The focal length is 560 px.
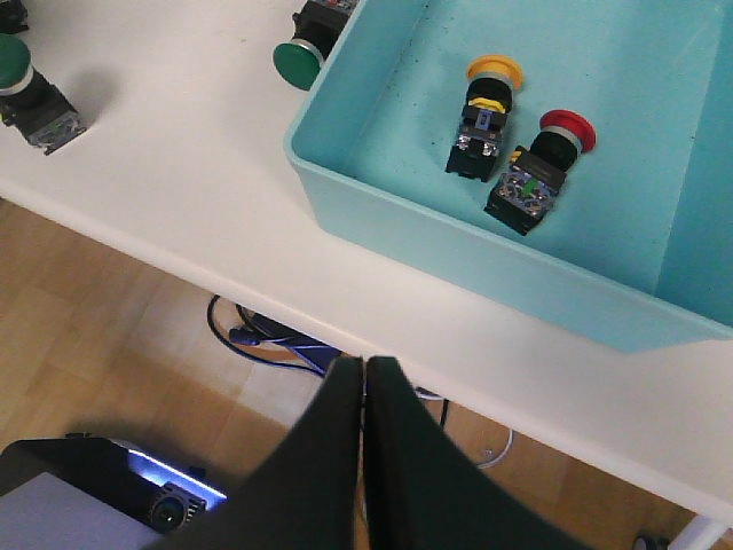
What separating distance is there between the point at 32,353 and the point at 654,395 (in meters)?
1.104

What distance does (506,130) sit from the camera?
15.90 inches

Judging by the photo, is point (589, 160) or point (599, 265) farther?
point (589, 160)

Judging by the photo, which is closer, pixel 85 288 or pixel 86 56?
pixel 86 56

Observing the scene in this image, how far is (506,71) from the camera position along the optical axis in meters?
0.378

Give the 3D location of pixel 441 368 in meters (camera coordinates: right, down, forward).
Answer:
(0.049, 0.066, 0.350)

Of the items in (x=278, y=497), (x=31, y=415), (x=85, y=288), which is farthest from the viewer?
(x=85, y=288)

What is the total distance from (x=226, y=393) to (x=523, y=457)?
586 millimetres

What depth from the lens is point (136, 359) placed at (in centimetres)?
109.4

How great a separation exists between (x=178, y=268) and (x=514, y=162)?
22.7cm

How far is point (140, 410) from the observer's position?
106.2 cm

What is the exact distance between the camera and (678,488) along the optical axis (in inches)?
13.13

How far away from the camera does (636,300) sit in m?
0.264

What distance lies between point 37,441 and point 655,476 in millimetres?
882

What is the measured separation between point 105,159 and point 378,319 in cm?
21.5

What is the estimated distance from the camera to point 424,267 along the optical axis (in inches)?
14.11

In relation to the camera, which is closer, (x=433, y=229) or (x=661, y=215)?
(x=433, y=229)

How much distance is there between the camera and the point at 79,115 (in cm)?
39.5

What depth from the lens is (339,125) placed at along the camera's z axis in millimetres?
346

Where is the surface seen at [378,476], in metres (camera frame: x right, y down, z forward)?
(0.002, 0.032, 0.085)

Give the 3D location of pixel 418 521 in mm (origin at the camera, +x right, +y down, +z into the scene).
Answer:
(6, 28, 61)

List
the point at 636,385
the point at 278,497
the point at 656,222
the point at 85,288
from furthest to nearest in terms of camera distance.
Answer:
the point at 85,288
the point at 656,222
the point at 636,385
the point at 278,497

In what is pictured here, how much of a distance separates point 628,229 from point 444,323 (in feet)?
0.458
